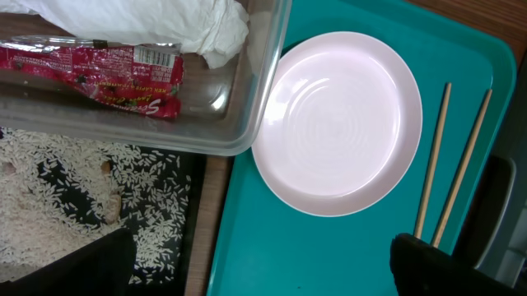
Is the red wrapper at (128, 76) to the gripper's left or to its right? left
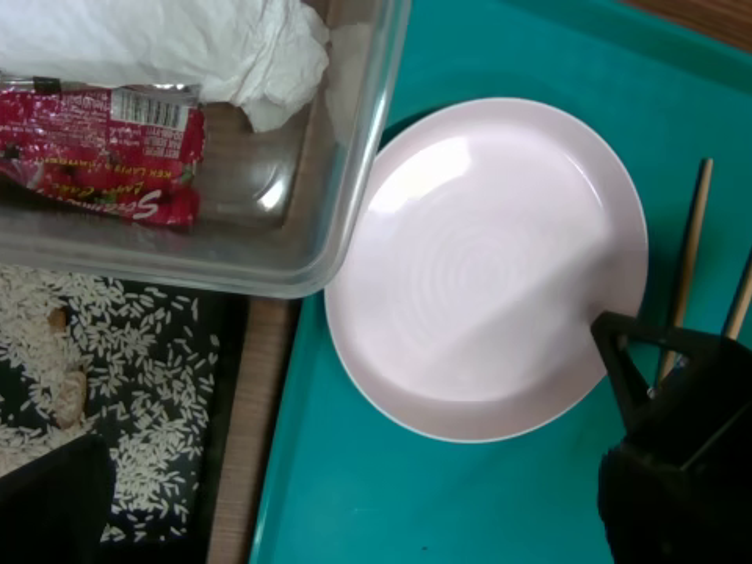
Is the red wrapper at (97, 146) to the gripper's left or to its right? left
